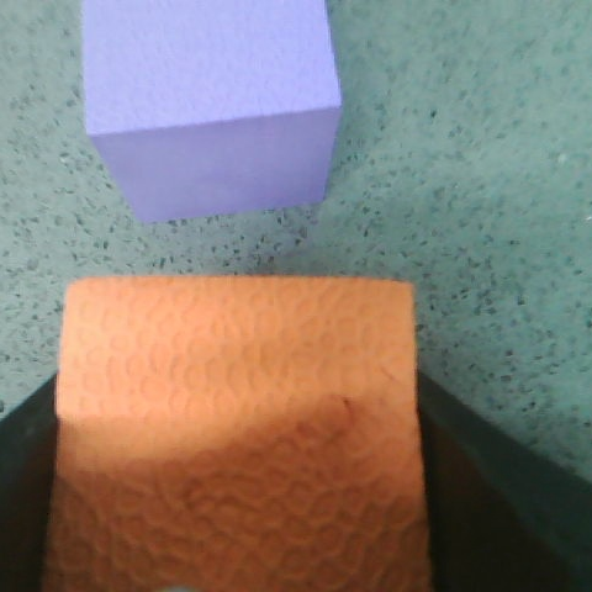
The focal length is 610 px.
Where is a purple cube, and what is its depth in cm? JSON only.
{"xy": [207, 100], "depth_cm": 13.8}
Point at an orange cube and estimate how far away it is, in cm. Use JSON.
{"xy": [237, 421], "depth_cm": 9.4}
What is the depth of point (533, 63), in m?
0.203
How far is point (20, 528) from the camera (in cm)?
8.2
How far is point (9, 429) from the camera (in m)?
0.090
